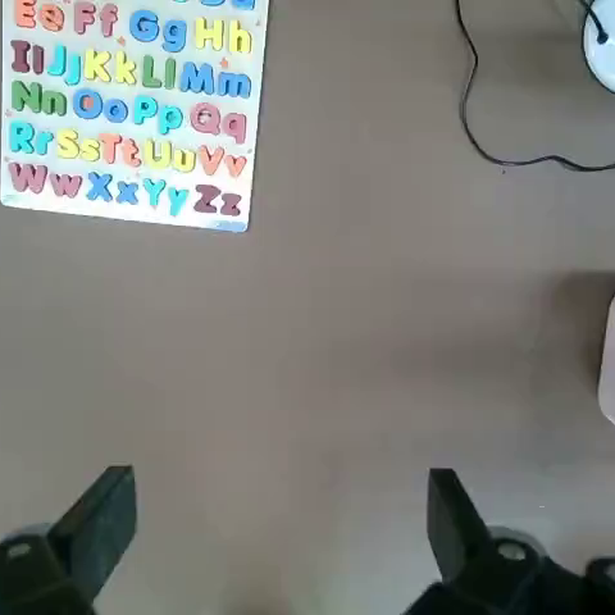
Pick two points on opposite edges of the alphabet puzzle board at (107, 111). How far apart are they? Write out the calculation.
Real size ≈ 29.9 cm
Edge pixels: (3, 109), (258, 116)
Size in pixels = √((258 − 3)² + (116 − 109)²) = 255 px
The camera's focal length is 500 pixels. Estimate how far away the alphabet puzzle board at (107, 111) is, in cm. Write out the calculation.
Depth = focal length × real size ÷ size in pixels = 500 × 29.9 ÷ 255 = 58.6 cm
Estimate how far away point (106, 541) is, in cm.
12.4
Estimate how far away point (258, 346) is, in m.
0.634
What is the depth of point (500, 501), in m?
0.679
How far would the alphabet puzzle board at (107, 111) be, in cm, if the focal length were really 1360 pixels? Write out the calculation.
Depth = focal length × real size ÷ size in pixels = 1360 × 29.9 ÷ 255 = 159.5 cm
